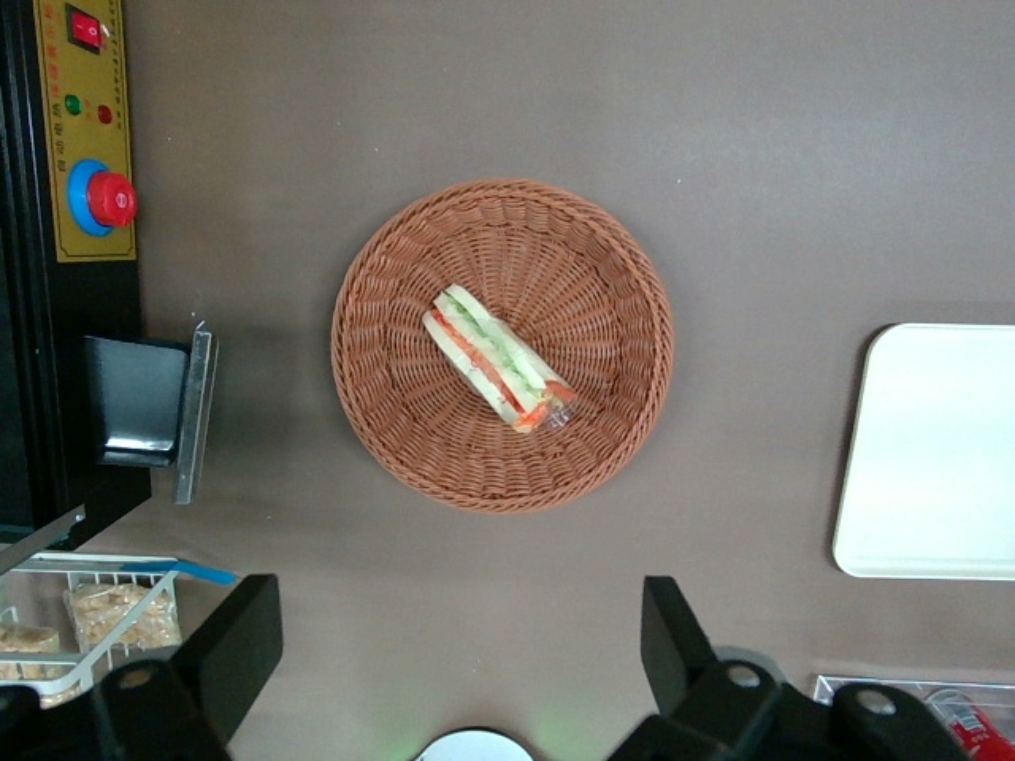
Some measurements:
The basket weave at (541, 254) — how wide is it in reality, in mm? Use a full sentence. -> The width across the basket weave at (541, 254) works out to 291 millimetres.
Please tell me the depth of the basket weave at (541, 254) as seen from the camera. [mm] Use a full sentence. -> Seen from the camera, the basket weave at (541, 254) lies at a depth of 544 millimetres.
